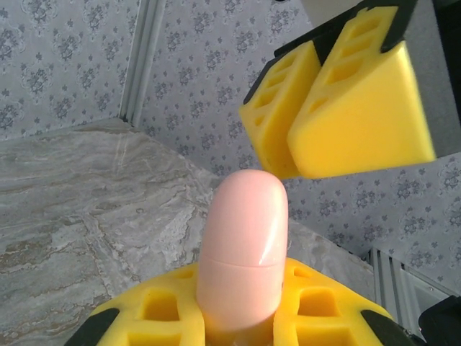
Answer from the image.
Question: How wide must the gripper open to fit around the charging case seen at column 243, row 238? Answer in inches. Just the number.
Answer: 0.8

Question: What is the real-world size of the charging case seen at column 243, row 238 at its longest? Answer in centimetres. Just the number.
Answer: 3.6

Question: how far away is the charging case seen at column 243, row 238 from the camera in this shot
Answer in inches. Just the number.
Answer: 2.4

